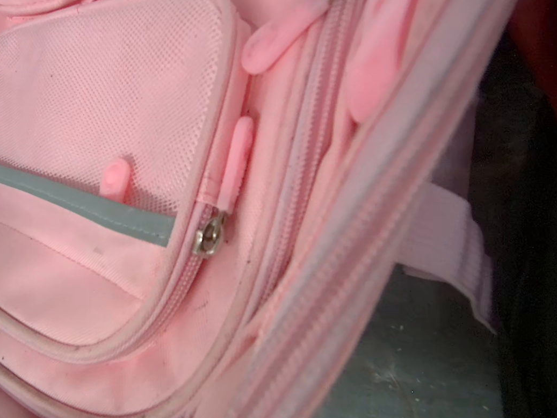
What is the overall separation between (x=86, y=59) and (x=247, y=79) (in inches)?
3.13

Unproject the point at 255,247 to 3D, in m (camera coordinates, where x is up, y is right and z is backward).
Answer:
(-0.010, -0.007, -0.100)

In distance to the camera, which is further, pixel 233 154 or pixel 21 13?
pixel 21 13

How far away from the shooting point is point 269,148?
0.335ft

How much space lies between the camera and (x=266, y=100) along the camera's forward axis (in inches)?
4.16

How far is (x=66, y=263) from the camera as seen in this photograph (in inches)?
5.04

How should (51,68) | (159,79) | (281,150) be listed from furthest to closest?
(51,68)
(159,79)
(281,150)

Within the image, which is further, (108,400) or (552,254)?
(552,254)

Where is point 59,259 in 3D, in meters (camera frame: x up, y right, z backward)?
(-0.019, -0.088, -0.130)

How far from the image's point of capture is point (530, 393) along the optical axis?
0.545 feet

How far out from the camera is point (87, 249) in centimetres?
12.3

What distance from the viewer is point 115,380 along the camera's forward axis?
11.3 centimetres

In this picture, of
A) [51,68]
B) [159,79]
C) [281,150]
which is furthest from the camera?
[51,68]

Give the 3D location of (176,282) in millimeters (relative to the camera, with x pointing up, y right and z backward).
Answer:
(-21, -32, -106)

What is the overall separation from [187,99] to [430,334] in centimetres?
15.1

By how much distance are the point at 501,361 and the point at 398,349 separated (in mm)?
38

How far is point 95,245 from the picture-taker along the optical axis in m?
0.121

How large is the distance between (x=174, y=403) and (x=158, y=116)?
8.5 cm

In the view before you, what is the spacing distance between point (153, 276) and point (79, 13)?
120 millimetres

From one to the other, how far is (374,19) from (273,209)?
0.046 meters

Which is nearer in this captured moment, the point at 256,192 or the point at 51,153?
the point at 256,192

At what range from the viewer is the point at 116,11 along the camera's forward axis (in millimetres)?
135

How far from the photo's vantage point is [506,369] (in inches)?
6.81
